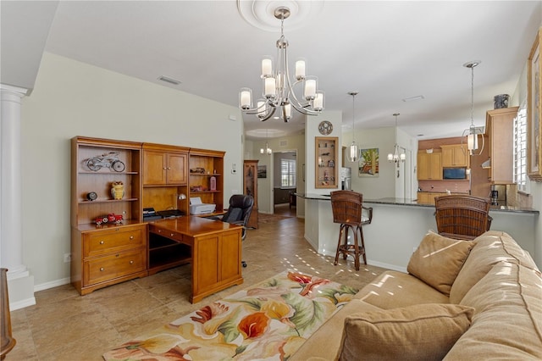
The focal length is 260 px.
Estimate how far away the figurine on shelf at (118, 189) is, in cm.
359.2
